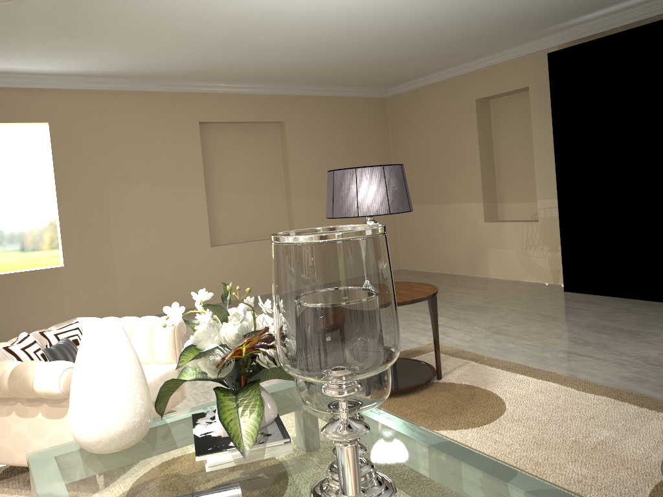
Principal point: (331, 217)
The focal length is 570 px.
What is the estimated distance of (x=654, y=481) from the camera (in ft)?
6.30

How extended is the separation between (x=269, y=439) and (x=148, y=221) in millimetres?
4453

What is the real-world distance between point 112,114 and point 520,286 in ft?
14.2

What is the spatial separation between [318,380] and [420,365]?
7.52 feet

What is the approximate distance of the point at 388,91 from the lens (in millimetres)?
7370

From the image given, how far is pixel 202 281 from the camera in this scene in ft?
19.9

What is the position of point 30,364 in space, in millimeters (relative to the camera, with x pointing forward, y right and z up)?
(2061, -1083, -528)

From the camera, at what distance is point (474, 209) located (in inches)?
250

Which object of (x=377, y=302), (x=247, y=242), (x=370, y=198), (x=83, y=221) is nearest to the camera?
(x=377, y=302)

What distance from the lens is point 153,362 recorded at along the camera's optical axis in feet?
8.87

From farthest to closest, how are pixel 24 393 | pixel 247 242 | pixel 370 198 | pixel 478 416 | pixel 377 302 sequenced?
pixel 247 242 > pixel 370 198 > pixel 478 416 > pixel 24 393 > pixel 377 302

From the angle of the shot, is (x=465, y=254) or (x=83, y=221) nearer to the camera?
(x=83, y=221)

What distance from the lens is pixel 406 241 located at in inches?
291

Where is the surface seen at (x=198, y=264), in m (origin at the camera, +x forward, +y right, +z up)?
(6.05, -1.40, -0.49)

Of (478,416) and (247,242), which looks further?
(247,242)

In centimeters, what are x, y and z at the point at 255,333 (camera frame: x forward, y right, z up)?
(173, -23, -35)

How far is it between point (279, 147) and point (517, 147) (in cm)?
267

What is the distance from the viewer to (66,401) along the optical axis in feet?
6.68

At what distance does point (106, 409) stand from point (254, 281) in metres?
4.65

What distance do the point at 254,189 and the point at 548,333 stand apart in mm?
3740

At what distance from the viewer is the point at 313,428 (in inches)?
221

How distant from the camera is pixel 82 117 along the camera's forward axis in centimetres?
545

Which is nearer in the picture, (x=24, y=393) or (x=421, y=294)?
(x=24, y=393)
